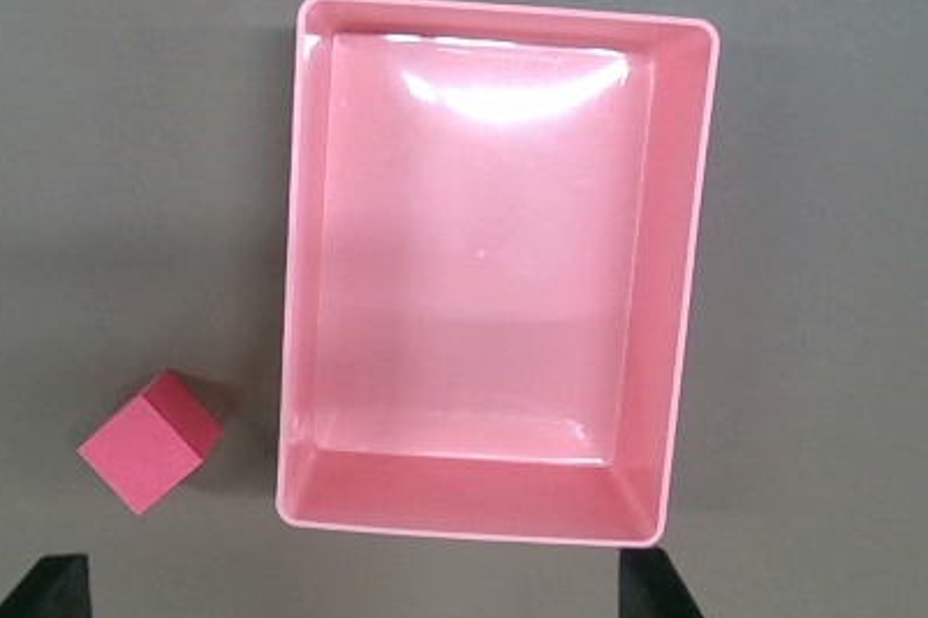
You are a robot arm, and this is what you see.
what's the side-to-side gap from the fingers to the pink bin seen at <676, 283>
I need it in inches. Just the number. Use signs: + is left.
-6.9
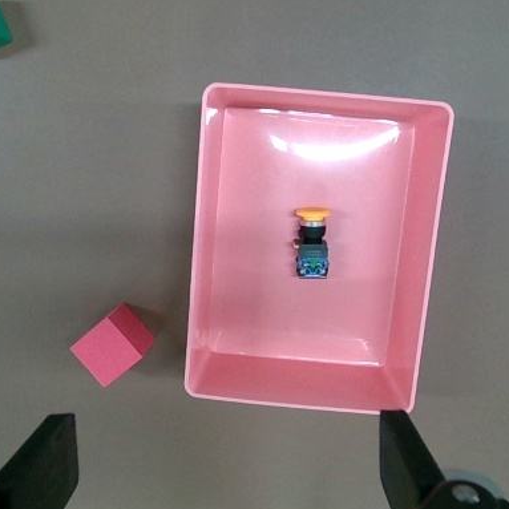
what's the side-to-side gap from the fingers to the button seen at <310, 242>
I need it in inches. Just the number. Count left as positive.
-2.7
